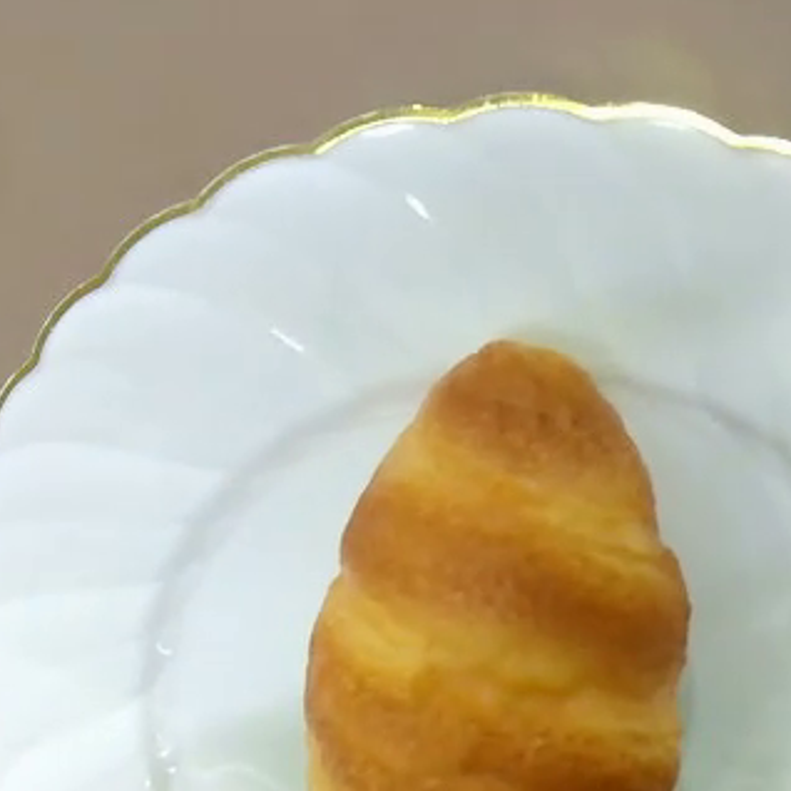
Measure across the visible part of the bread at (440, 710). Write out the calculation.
True size ≈ 4.9 cm
Edges: (303, 703), (681, 724)
Size in the image = √((681 − 303)² + (724 − 703)²) = 379 px
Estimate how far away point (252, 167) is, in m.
0.121
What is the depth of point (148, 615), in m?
0.152
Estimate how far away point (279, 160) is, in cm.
12.0
